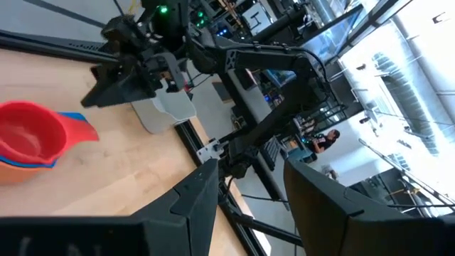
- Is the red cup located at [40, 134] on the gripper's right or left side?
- Left, judging by the image.
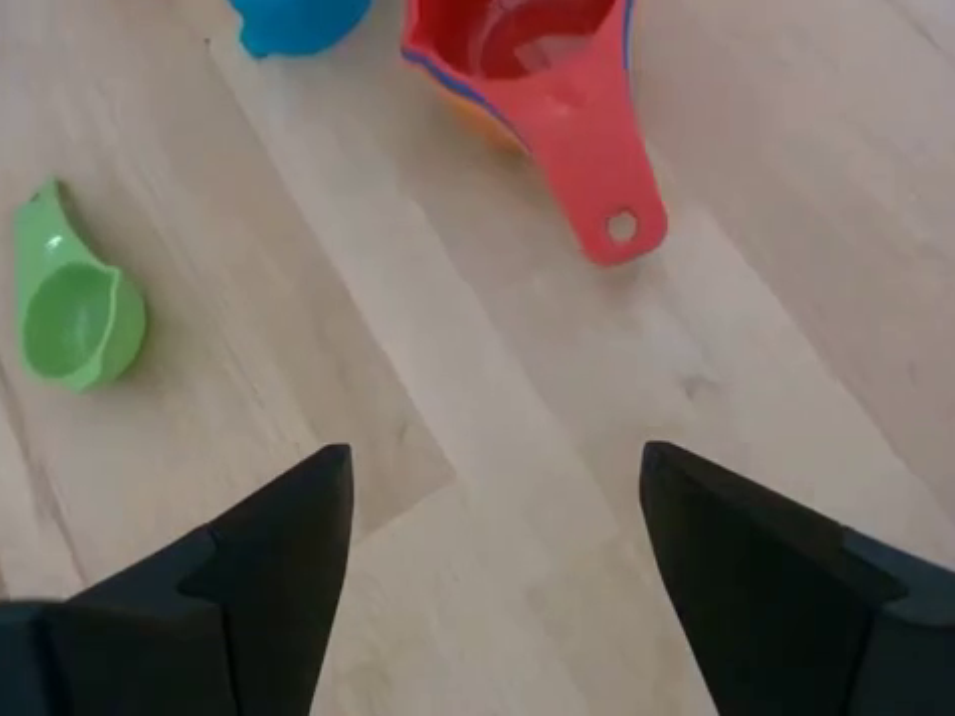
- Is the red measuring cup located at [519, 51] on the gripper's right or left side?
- Right, judging by the image.
